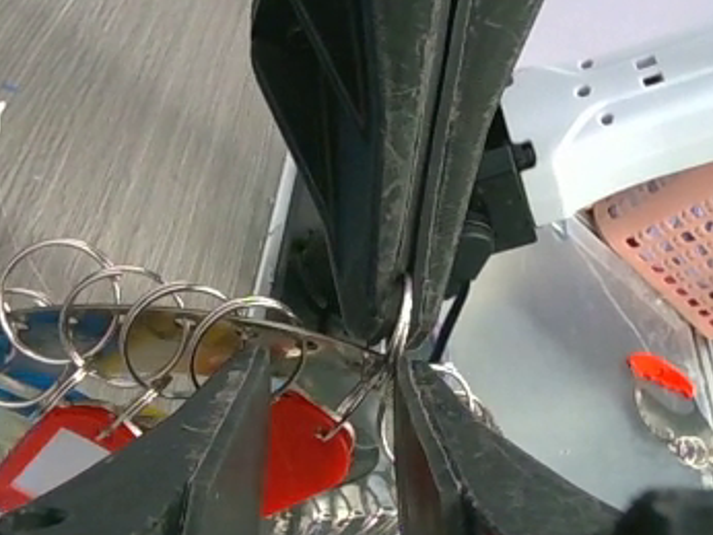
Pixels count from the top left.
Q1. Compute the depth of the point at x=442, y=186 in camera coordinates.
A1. About 14.3 cm

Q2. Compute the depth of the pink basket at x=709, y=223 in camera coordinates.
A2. About 77.3 cm

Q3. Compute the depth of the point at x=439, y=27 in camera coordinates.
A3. About 13.7 cm

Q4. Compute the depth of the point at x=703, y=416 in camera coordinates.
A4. About 79.1 cm

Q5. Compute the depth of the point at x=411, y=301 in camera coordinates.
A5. About 14.5 cm

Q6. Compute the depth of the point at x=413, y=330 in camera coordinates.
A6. About 14.7 cm

